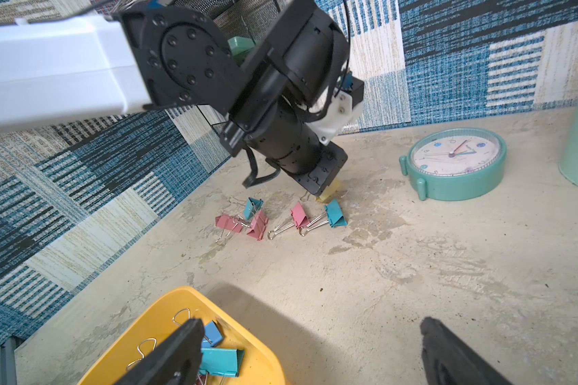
Which of the two gets the smaller horizontal pixel coordinate, the teal clip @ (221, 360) or the round teal clock? The teal clip
If the teal clip tows the round teal clock behind it, which way is the pair heading in the image, left or right? Left
Trimming the image upward from its lower edge, which of the teal clip or the round teal clock is the first to be trimmed off? The teal clip
If pixel rows were numbered from the bottom of the photo upward, which of the round teal clock or the teal clip would sit on a higher-numbered row? The round teal clock
